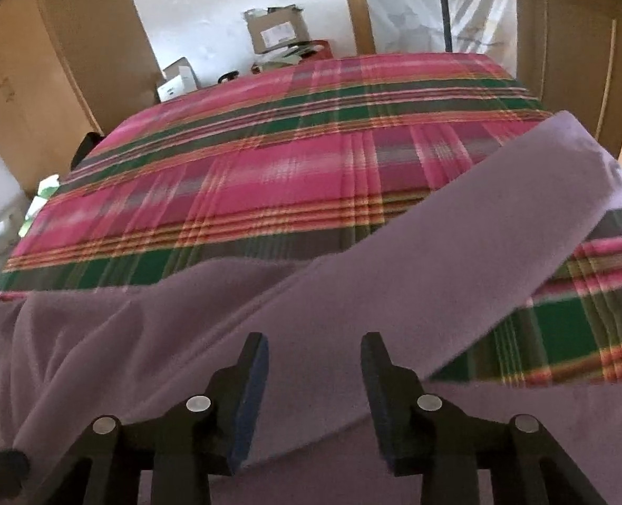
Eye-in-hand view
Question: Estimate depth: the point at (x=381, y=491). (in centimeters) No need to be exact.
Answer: 10cm

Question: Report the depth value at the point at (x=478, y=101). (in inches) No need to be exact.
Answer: 12in

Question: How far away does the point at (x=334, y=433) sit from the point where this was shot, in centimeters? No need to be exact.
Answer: 13cm

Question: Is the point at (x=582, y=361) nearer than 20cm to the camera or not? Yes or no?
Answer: Yes

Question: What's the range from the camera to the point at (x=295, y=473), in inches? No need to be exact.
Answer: 5in

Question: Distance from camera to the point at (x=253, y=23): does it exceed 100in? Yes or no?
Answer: No

